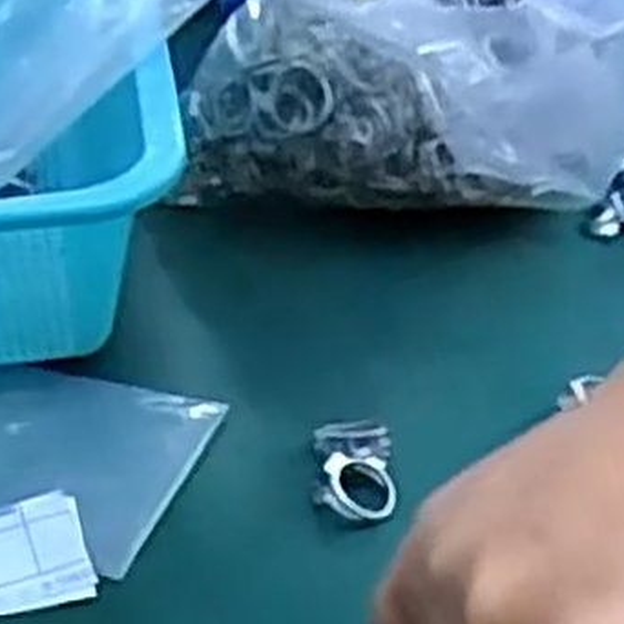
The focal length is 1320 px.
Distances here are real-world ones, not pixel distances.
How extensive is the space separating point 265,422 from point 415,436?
0.045 metres

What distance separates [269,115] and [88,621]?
0.689 feet

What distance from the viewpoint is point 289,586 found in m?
0.347

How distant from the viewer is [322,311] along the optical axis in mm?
462

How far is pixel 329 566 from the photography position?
0.354m

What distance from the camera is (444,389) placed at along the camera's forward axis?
0.417 meters

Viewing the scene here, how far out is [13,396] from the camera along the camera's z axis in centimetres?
41.1

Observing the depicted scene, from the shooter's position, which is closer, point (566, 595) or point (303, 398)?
point (566, 595)

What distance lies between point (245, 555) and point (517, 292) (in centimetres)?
16.2

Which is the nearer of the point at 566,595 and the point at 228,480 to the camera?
the point at 566,595

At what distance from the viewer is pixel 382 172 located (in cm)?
47.4

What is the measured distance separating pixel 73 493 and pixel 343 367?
0.347 feet

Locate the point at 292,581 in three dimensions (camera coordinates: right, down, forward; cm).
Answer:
(-0.5, 7.1, 34.9)

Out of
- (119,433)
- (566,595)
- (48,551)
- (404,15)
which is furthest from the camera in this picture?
(404,15)

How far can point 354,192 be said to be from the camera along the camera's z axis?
0.484m

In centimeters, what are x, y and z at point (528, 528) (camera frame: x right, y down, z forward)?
(3.9, 4.0, 24.7)

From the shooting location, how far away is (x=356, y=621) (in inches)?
13.20

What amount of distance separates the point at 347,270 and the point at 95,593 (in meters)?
0.183

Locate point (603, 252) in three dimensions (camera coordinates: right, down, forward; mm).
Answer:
(100, -19, 484)

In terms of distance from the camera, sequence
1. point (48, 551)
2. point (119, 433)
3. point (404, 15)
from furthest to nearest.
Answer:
point (404, 15)
point (119, 433)
point (48, 551)

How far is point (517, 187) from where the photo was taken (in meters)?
0.470

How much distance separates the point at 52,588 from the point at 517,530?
0.471ft

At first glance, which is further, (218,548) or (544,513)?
(218,548)
